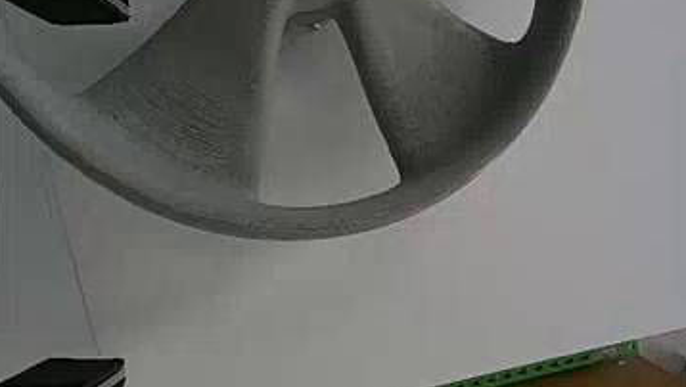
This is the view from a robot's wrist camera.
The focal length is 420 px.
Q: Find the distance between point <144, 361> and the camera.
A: roughly 29.6 cm
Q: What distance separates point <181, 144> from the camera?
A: roughly 19.1 cm
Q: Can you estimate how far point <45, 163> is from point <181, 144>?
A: roughly 15.7 cm
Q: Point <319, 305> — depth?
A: roughly 30.0 cm
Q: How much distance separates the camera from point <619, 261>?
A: roughly 31.3 cm
